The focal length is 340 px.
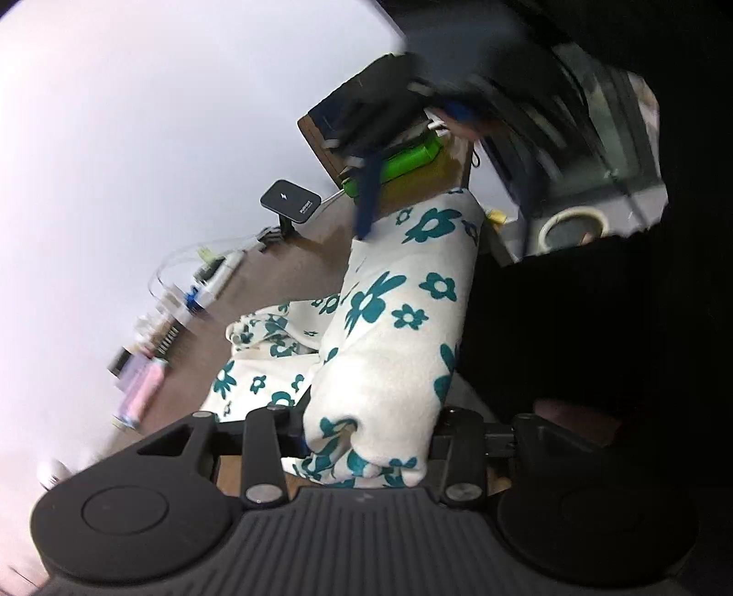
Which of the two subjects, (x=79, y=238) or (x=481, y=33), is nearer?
(x=481, y=33)

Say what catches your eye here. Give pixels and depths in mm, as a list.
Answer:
- brown table [292, 275]: 433 mm

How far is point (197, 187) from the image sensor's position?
2.968ft

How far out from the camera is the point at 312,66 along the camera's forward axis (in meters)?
1.02

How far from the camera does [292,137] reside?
1.21 m

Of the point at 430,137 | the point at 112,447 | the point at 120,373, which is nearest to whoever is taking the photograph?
the point at 430,137

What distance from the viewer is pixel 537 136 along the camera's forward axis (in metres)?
0.13

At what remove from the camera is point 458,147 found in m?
0.42

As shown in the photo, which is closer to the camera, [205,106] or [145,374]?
[145,374]

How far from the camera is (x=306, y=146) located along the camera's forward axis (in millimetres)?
1246

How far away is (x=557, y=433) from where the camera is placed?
7.9cm

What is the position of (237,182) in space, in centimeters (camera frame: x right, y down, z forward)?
(-41.7, -41.1, 100.7)

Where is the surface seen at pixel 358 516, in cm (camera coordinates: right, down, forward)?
(-0.1, 3.8, 5.4)

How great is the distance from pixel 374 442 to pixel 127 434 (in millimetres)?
665

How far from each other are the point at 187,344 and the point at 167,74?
983 millimetres

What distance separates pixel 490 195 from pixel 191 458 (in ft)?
4.51

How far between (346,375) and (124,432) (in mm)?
695

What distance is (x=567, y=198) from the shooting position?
113.9 centimetres
